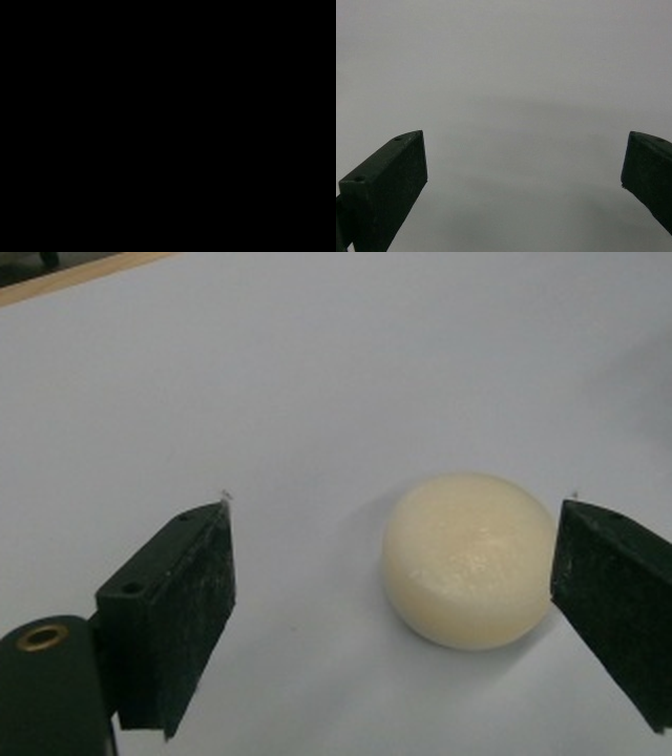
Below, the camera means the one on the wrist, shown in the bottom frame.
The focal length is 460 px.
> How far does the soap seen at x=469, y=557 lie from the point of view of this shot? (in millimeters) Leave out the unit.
157
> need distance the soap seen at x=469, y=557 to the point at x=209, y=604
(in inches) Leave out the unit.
4
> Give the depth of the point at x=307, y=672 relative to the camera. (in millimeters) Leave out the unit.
168
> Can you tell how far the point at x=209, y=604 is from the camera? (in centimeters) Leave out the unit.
9
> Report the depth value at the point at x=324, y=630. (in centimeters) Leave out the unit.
18
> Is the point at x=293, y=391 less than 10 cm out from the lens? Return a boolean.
false
